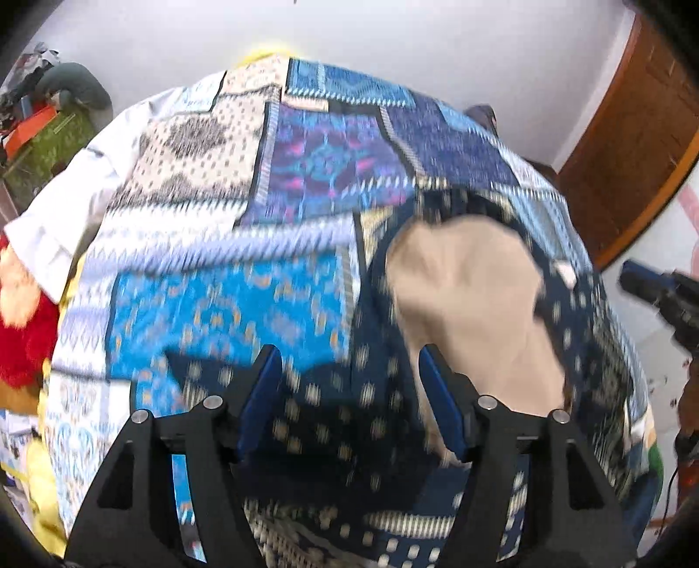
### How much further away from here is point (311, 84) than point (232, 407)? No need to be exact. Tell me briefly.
From the viewpoint, point (311, 84) is farther than point (232, 407) by approximately 333 millimeters.

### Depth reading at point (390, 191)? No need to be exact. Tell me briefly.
The range from the camera to point (390, 191) is 276 millimeters.

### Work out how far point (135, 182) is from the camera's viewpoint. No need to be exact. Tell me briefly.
In this image, the depth of point (135, 182) is roughly 279 millimeters.

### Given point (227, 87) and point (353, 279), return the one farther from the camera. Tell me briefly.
Of point (227, 87) and point (353, 279), the one farther from the camera is point (227, 87).

